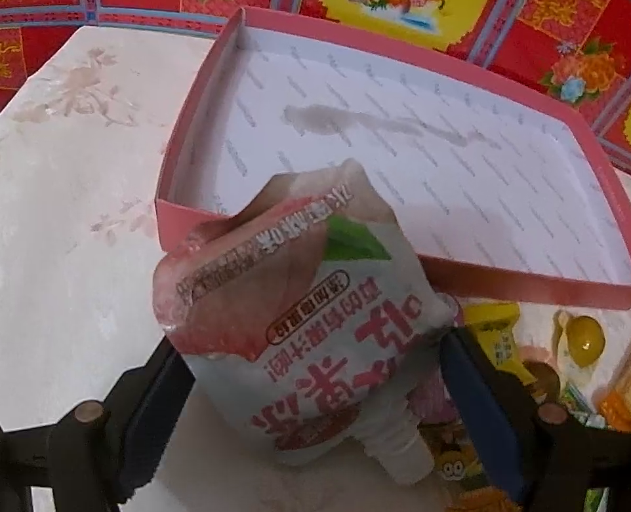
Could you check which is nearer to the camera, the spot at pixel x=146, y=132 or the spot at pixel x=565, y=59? the spot at pixel x=146, y=132
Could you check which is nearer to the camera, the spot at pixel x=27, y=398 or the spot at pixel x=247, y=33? the spot at pixel x=27, y=398
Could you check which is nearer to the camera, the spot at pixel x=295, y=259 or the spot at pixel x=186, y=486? the spot at pixel x=295, y=259
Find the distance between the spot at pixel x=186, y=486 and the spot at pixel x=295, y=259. 8.6 cm
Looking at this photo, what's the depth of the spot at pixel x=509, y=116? 28.0 cm
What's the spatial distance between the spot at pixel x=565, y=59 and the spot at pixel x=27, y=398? 38.2 cm
